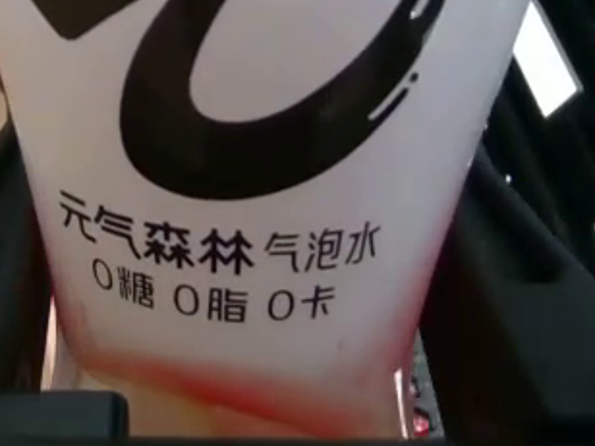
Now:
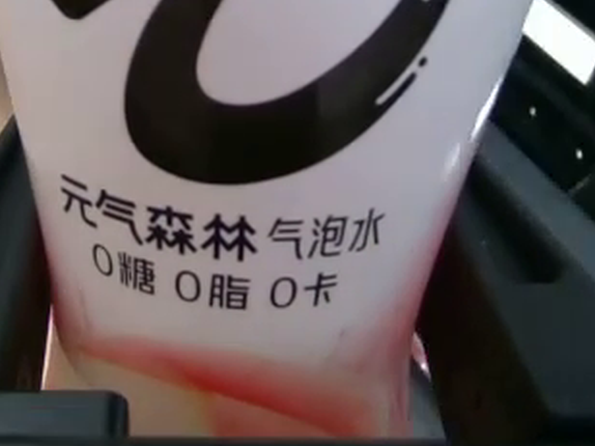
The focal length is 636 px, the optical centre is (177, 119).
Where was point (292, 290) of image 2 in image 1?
moved
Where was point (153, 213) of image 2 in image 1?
moved
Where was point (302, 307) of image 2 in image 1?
moved
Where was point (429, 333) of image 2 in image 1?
on the gripper
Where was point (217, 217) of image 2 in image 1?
moved
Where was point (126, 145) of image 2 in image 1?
moved
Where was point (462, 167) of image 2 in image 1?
on the gripper
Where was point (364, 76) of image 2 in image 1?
on the gripper
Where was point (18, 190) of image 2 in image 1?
on the gripper
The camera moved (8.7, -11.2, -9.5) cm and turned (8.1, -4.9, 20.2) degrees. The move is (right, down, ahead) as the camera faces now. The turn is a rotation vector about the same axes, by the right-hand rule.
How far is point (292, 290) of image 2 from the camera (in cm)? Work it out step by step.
In image 1: it moved, so can't triangulate
Depth ≈ 7.6 cm
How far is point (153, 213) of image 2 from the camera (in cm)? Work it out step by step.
In image 1: it moved, so can't triangulate
Depth ≈ 7.2 cm
